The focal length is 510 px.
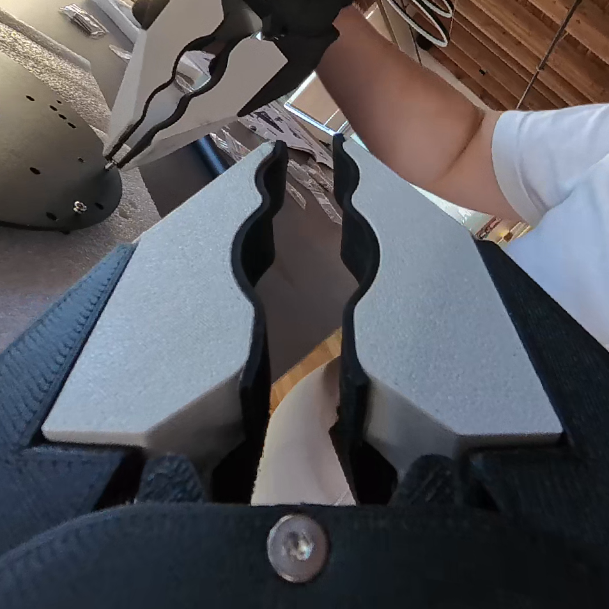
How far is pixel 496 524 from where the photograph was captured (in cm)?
5.8

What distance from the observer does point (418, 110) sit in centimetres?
38.2

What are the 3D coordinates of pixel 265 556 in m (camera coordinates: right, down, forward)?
(-0.004, 0.023, 0.057)

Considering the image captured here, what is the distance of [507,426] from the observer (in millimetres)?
69

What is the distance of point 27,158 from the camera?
203 mm

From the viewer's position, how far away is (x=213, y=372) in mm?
76

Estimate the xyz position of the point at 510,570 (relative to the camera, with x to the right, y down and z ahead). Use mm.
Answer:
(19, 24, 55)

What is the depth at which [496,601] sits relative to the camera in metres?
0.05

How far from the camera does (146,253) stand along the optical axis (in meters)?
0.09

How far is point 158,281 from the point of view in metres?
0.09

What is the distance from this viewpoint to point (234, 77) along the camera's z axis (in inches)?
9.66
